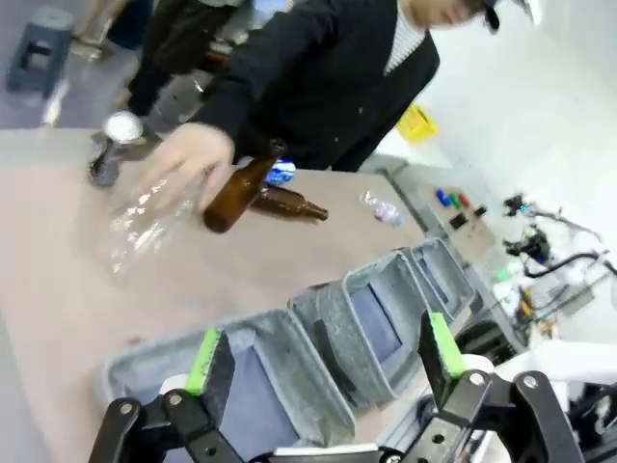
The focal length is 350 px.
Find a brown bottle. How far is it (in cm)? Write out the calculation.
Location: (243, 187)
Edge pixels: (233, 175), (258, 194)
Size in the image = sqrt((258 - 233)**2 + (194 - 175)**2) = 31 px
True size ~ 4.9 cm
Distance = focal length * true size / size in the image = 350 * 4.9 / 31 = 55.3 cm
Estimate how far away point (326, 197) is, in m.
0.889
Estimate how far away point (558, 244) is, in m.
0.937
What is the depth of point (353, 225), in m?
0.900
